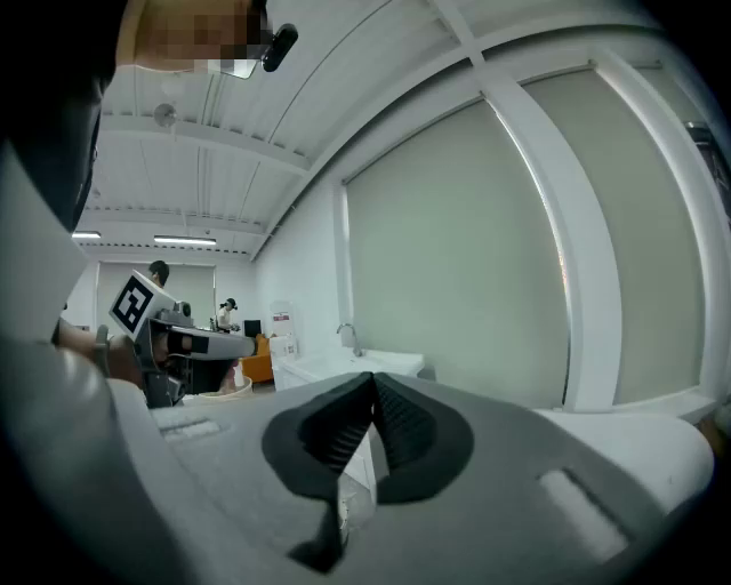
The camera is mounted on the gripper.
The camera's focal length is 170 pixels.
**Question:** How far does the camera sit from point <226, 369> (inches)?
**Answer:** 6.1 in

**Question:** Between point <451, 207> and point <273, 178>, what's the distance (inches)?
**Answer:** 90.2 in

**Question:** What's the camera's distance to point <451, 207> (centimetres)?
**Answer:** 104.7 cm

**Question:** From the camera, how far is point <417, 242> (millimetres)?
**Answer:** 1219 mm

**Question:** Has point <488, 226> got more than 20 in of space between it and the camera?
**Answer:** Yep

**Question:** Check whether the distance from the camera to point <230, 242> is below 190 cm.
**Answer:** Nope

